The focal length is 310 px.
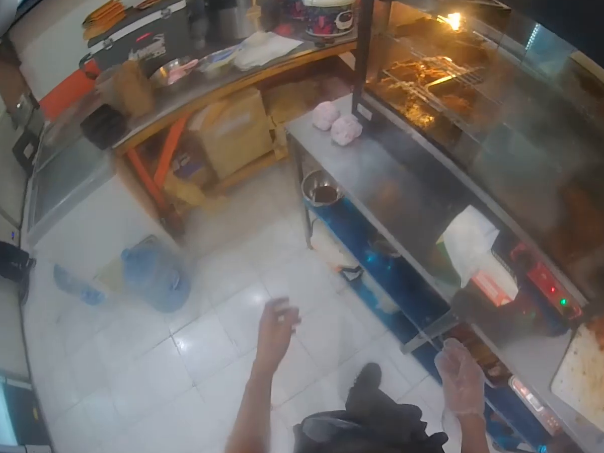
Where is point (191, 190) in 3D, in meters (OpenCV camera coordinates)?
(-0.593, -0.192, 1.560)

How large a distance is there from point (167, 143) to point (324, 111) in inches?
32.78

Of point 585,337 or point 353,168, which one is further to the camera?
point 353,168

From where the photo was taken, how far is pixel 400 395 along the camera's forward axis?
1271mm

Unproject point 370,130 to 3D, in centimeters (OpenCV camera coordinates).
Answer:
(19.8, -29.7, 90.3)

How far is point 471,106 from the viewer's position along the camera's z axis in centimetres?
66.0

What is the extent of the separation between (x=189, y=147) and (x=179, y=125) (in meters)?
0.165

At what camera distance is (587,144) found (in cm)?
47.8

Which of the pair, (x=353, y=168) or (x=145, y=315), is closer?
(x=353, y=168)

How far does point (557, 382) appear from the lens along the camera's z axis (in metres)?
0.470

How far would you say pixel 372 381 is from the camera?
1214 mm

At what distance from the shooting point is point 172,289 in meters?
1.457

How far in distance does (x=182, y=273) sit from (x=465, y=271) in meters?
1.372

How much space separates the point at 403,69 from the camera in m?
0.763

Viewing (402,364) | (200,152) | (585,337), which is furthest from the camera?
(200,152)

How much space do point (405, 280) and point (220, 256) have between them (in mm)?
985

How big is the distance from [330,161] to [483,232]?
0.525 m

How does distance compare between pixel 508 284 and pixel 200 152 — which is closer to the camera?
pixel 508 284

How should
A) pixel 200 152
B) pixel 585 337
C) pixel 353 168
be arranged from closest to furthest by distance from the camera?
1. pixel 585 337
2. pixel 353 168
3. pixel 200 152

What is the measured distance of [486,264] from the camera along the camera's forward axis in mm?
619

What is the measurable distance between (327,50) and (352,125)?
2.221ft

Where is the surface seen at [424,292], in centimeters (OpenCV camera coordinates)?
(42.8, 23.6, 101.9)

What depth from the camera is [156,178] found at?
142.2cm
